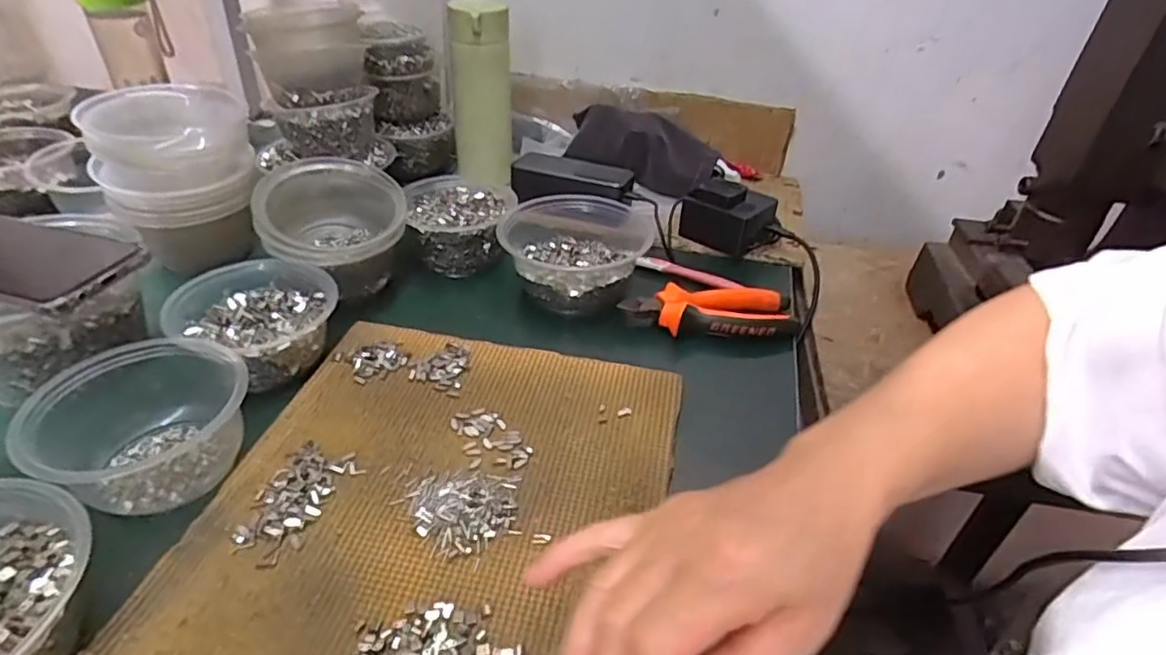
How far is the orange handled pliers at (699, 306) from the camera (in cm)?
54.7
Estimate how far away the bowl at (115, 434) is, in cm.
38.2
